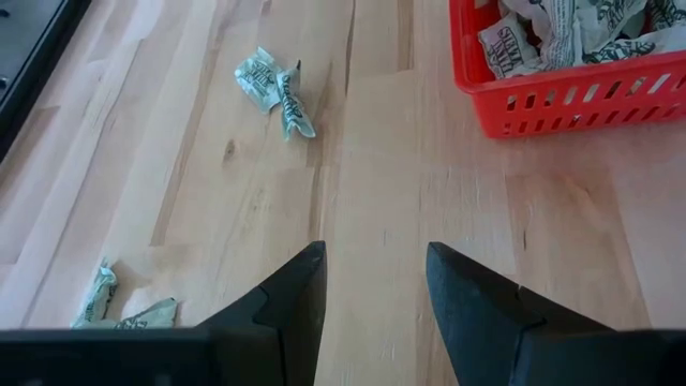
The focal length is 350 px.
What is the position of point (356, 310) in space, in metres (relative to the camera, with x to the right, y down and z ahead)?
(0.005, 0.054, 0.166)

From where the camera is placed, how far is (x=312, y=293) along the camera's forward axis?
0.263 ft

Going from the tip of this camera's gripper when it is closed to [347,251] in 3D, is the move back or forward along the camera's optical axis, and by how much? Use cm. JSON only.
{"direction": "forward", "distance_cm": 7.1}

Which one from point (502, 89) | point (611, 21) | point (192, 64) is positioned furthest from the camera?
point (192, 64)

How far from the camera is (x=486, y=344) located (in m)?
0.07

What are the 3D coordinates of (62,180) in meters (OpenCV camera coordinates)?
(-0.236, -0.014, 0.286)

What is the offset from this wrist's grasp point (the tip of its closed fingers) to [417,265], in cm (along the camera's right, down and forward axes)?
(2.4, 1.4, 5.6)

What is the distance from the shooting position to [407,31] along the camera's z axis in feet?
0.77

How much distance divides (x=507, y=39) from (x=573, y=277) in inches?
4.91

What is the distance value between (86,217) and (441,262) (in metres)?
0.27

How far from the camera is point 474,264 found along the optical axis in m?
0.09

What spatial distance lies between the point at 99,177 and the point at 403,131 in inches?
9.48

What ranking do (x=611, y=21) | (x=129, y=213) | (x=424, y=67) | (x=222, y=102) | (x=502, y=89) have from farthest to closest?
(x=222, y=102)
(x=129, y=213)
(x=424, y=67)
(x=611, y=21)
(x=502, y=89)

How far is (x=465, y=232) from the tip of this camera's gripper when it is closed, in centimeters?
7.3

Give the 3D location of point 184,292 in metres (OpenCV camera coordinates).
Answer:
(-0.094, 0.055, 0.201)

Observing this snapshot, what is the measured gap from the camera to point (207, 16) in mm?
328

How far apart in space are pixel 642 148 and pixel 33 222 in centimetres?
40.3

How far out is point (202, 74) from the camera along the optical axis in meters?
0.29

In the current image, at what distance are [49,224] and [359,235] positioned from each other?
0.822 ft

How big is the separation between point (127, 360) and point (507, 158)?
0.583ft

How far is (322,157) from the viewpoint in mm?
212

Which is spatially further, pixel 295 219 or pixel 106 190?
pixel 106 190

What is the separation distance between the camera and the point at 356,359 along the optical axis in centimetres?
15.6

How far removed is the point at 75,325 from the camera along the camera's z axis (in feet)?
0.69

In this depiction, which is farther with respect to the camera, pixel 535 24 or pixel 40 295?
pixel 40 295

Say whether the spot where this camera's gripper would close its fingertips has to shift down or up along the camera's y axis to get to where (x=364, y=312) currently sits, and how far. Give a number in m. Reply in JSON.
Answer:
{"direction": "down", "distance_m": 0.036}
